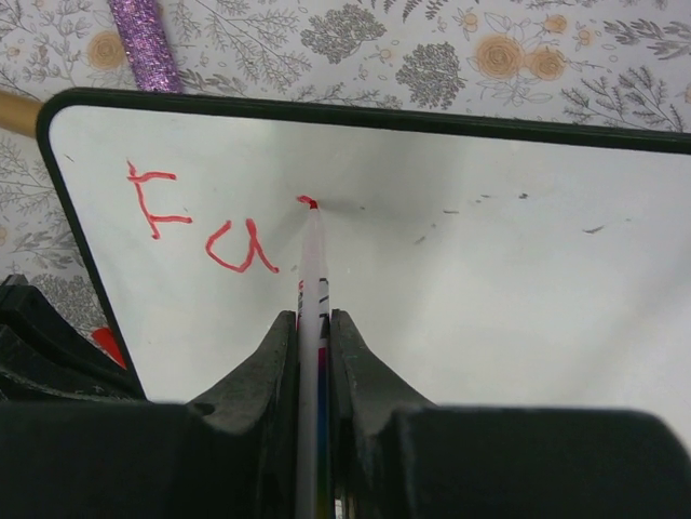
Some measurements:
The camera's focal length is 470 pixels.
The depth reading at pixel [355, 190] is 0.18 m.
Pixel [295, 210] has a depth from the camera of 0.19 m.
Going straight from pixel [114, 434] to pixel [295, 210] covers 0.16 m.
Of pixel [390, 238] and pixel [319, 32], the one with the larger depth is pixel [319, 32].
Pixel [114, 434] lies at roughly 0.03 m from the camera.
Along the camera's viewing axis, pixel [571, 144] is 0.16 m out.
